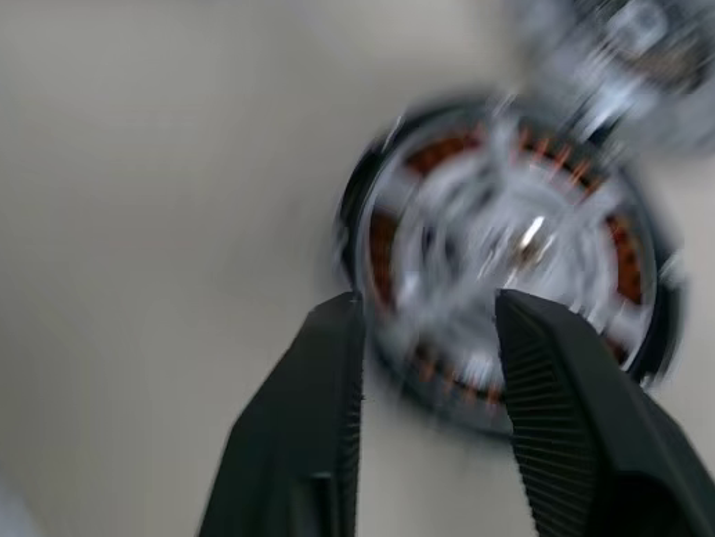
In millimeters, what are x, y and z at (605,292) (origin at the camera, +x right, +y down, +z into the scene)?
(69, 7, 151)

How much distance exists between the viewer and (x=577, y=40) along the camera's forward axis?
0.168 m

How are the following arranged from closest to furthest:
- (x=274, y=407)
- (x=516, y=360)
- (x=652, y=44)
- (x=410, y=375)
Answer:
(x=274, y=407) < (x=516, y=360) < (x=410, y=375) < (x=652, y=44)

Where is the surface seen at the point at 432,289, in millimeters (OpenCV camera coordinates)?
(19, 5, 141)

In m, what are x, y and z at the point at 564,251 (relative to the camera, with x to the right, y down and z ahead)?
(0.059, -0.005, 0.152)

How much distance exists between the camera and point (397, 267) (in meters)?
0.142

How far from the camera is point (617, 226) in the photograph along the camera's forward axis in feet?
0.513

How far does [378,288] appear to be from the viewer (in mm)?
139

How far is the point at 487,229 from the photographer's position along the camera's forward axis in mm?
149

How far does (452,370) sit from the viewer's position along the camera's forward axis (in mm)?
136

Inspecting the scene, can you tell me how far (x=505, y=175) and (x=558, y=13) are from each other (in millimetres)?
59

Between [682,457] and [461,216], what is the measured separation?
0.313 feet

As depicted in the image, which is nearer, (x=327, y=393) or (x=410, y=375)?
(x=327, y=393)

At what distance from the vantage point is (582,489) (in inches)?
2.46

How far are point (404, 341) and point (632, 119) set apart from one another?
4.00 inches

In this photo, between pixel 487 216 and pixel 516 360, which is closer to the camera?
pixel 516 360

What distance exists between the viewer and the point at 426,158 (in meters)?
0.150

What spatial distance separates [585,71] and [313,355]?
0.462 feet

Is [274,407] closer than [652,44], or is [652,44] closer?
[274,407]

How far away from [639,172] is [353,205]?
0.108 m

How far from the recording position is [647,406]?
6.5 centimetres

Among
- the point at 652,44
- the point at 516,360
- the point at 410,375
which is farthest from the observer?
the point at 652,44

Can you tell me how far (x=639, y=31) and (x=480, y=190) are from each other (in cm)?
8.7
